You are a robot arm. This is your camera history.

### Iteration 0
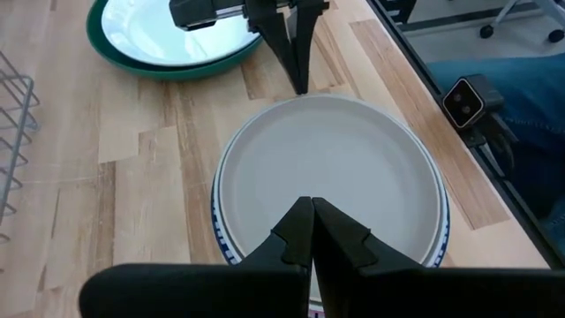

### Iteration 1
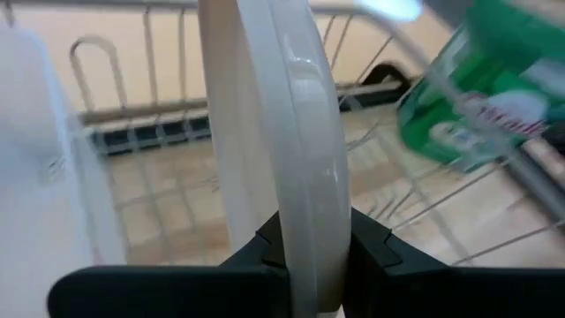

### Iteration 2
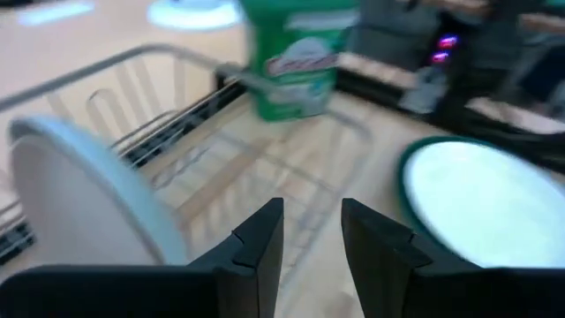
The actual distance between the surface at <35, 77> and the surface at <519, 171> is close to 90 centimetres.
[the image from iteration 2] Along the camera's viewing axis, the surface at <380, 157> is 47 centimetres out.
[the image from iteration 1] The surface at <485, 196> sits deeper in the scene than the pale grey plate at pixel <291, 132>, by 37 centimetres.
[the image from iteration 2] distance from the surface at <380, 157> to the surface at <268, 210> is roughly 41 centimetres
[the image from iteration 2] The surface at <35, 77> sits 58 centimetres from the camera.
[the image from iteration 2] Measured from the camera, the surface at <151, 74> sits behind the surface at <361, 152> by 14 centimetres.
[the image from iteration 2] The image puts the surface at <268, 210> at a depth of 9 centimetres.
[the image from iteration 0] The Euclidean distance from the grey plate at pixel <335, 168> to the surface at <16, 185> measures 33 centimetres.
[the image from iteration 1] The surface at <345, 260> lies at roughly 7 centimetres from the camera.
